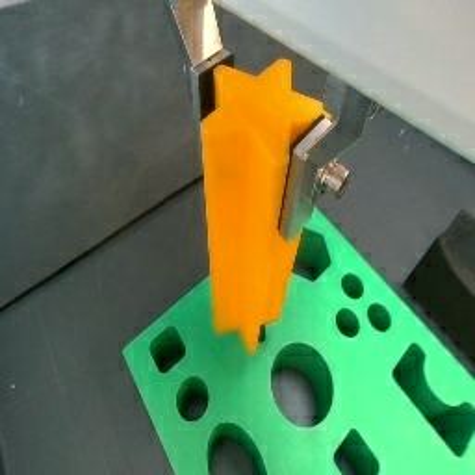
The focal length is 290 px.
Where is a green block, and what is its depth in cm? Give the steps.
Pixel: (392, 399)
Edge pixels: (132, 343), (438, 343)
Size in pixels = 438 − 132 = 306 px
Physical size ≈ 27.6 cm
Distance from the camera = focal length × physical size ÷ size in pixels = 290 × 27.6 ÷ 306 = 26.2 cm
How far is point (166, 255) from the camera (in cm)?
35.9
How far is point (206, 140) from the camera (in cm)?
12.3
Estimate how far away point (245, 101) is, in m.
0.126
